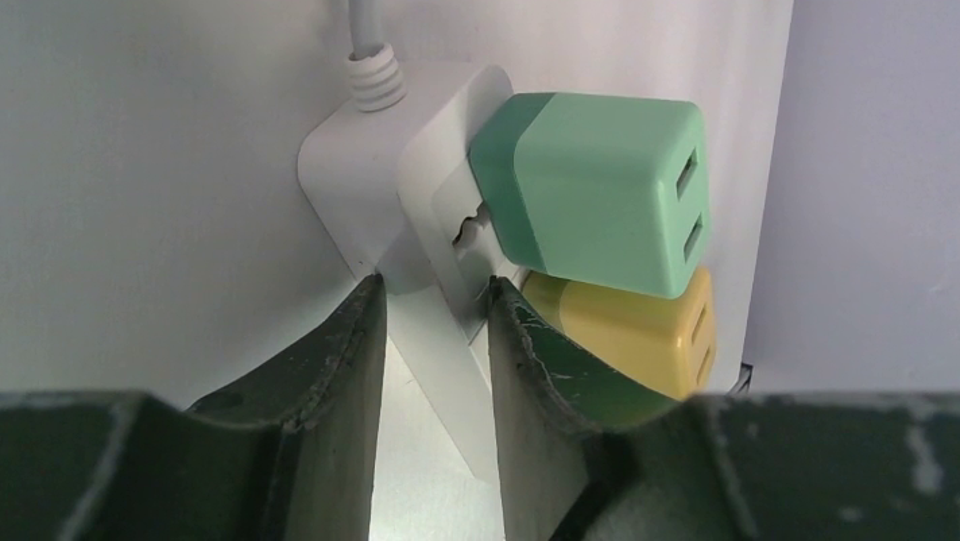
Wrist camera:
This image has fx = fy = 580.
Which direction, right or left, is a sideways-moving arm going if it passes over the short white power strip @ [390, 186] before the green adapter @ [588, 162]?
right

Suppose the green adapter @ [588, 162] is dragged straight away from the short white power strip @ [390, 186]. Which way does it move in the camera's view, right or left?
right

